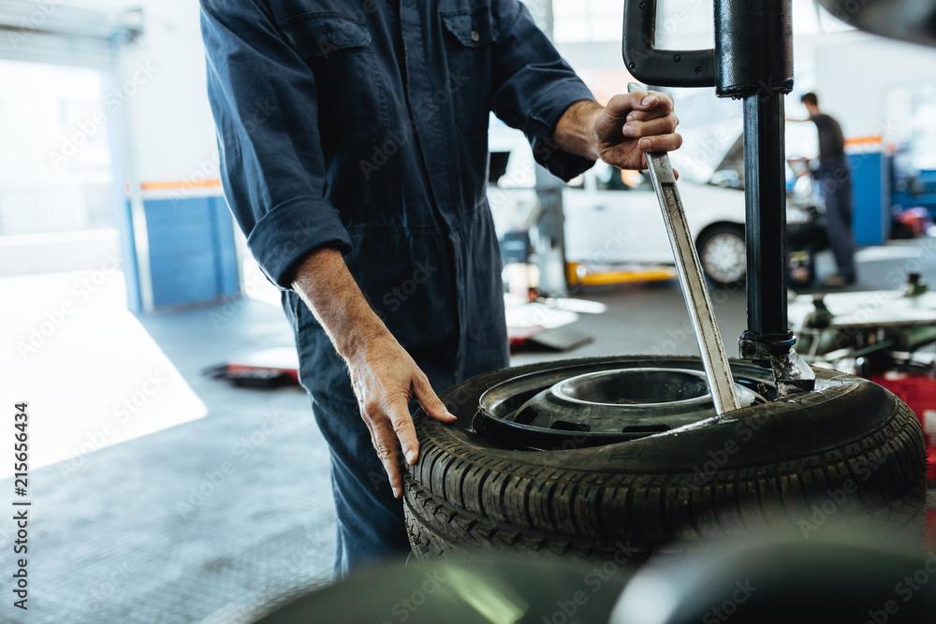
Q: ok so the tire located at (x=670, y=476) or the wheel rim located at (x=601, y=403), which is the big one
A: tire
